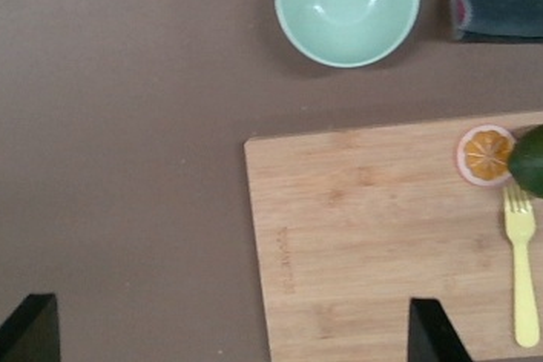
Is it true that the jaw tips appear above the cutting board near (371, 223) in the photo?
No
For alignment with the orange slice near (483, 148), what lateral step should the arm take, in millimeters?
Right: 203 mm
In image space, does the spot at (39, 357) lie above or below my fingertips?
Below
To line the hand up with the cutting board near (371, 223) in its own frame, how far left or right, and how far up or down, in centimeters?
Right: 10.4 cm and down: 10.8 cm
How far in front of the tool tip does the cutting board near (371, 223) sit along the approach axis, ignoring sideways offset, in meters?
Approximately 0.392 m
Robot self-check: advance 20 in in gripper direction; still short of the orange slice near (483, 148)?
No
